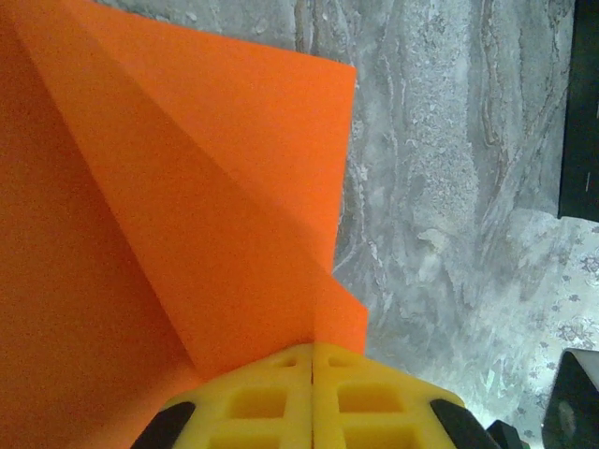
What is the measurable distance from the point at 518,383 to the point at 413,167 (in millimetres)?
459

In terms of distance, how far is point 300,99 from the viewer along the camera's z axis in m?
0.093

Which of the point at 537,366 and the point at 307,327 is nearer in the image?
the point at 307,327

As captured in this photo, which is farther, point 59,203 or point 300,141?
point 300,141

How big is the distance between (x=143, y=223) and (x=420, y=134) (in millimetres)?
114

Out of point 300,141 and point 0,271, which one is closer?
point 0,271

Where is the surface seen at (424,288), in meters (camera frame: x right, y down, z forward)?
(0.061, 0.032, 0.185)

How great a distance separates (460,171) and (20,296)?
0.178 metres

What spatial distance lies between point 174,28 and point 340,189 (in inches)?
2.44

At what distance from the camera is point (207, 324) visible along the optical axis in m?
0.083

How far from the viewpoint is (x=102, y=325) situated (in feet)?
0.236

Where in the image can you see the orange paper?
(188, 188)

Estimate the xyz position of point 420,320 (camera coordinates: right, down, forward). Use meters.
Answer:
(0.061, 0.050, 0.193)

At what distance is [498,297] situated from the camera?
294mm

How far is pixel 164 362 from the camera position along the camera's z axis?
83 millimetres

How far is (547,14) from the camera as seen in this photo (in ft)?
0.707

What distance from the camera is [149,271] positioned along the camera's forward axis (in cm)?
7.6

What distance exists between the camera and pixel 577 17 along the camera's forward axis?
0.255m
